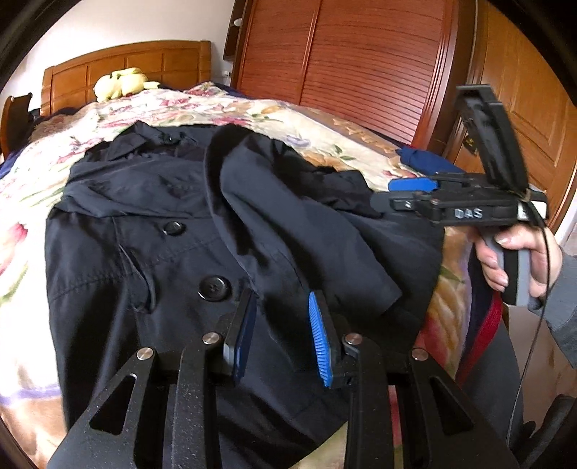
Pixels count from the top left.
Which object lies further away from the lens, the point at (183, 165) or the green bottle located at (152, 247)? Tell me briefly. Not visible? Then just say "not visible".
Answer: not visible
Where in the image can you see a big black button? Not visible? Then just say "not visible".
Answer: (215, 288)
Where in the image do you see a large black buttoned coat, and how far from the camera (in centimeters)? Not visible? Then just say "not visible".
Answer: (173, 231), 20.6 centimetres
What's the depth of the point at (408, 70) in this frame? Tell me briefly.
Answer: The distance between the lens and the point at (408, 70) is 53.5 centimetres.
